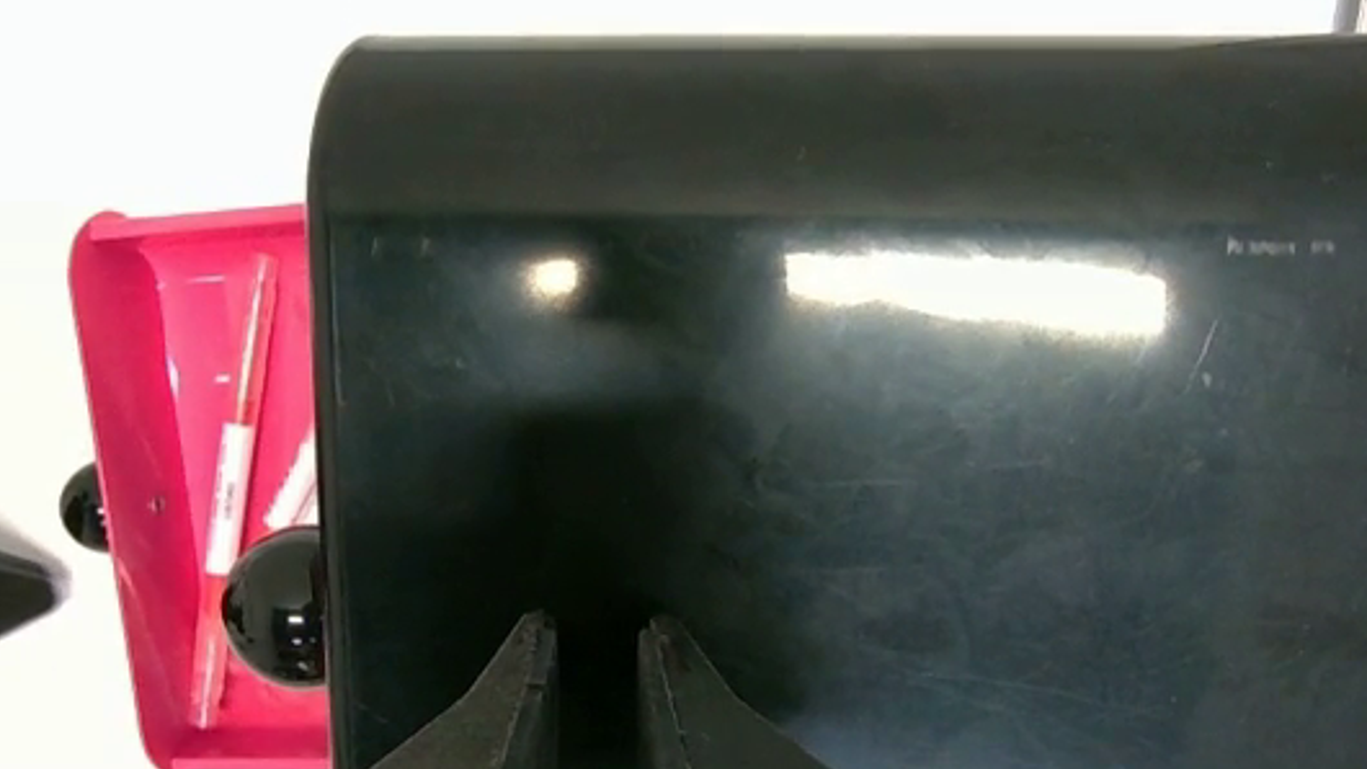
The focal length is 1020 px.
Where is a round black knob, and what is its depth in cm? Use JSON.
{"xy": [274, 584], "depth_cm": 17.9}
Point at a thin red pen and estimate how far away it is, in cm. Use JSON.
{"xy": [228, 512], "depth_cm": 32.8}
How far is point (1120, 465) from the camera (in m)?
0.14
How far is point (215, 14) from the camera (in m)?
0.31
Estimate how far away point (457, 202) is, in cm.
14.0
